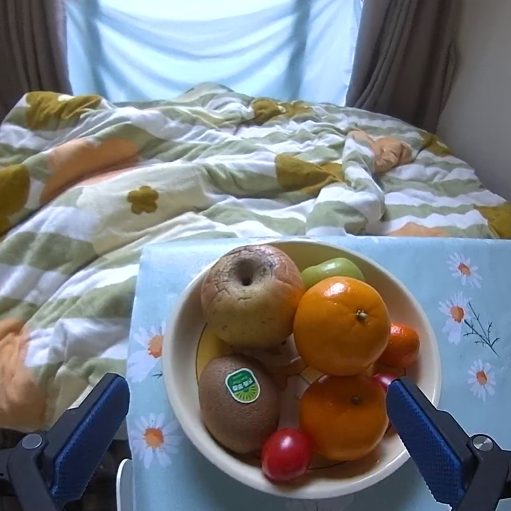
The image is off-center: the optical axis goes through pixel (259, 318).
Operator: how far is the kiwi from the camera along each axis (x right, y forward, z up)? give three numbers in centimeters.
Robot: -1.1, 16.3, -6.8
